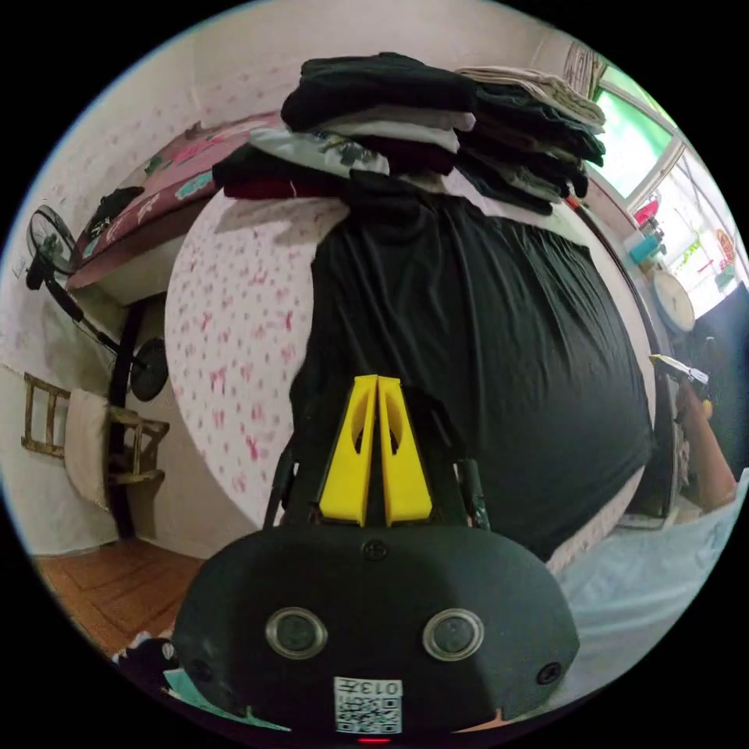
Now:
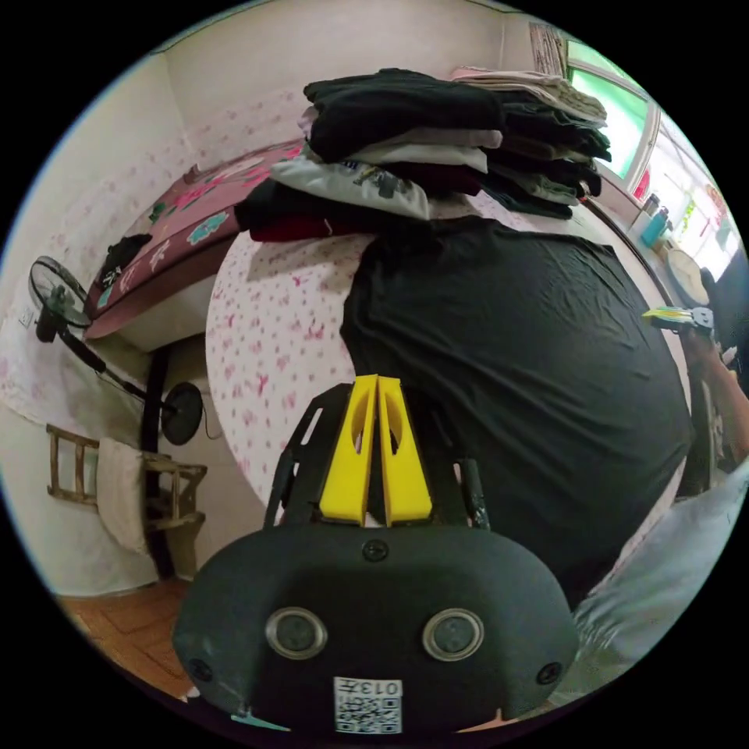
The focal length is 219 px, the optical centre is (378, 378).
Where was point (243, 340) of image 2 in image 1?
[199, 283]
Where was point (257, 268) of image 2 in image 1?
[226, 223]
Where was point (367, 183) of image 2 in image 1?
[332, 151]
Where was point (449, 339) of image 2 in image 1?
[377, 293]
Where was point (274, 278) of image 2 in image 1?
[237, 232]
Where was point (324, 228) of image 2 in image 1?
[289, 190]
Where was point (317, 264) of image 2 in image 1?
[277, 221]
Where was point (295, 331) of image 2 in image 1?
[243, 276]
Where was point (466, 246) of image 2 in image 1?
[422, 218]
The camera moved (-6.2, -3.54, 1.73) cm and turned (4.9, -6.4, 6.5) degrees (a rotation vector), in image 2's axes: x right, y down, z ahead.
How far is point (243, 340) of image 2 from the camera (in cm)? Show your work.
In image 1: (199, 283)
Lens distortion: too large to triangulate
Depth by eye ≈ 25.1 cm
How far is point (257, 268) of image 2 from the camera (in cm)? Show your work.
In image 1: (226, 223)
Lens distortion: too large to triangulate
Depth by eye ≈ 30.2 cm
